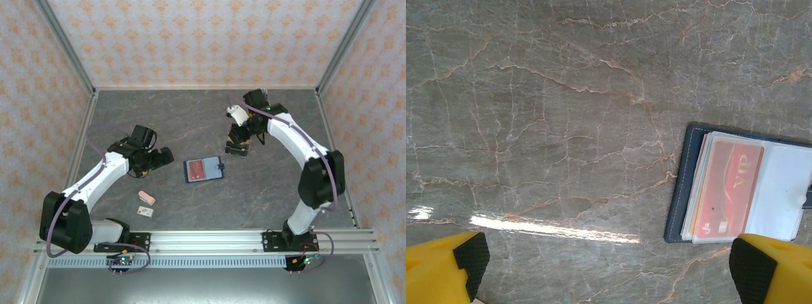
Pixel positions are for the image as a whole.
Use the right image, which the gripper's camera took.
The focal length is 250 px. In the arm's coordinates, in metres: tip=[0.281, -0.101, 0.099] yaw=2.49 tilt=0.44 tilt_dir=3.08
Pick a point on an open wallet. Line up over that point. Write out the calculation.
Open wallet: at (684, 190)
Spot straight below the gripper: (564, 177)
Gap right in the image ≈ 0.097 m
Gap up in the image ≈ -0.022 m
Image right, in the arm's axes = (cos(yaw), sin(yaw)) = (cos(2.49), sin(2.49)) = (-0.795, 0.606)
Image up, in the arm's axes = (-sin(yaw), cos(yaw)) = (-0.606, -0.795)
Move = gap right * image right + gap up * image up = 0.097 * (-0.795, 0.606) + (-0.022) * (-0.606, -0.795) = (-0.064, 0.076) m
Goal = tip + move = (0.281, -0.101) + (-0.064, 0.076) = (0.217, -0.025) m
Length of the move = sqrt((-0.064)^2 + 0.076^2) = 0.099 m
Lined up to begin with (within 0.02 m)? 0.099 >= 0.02, so no
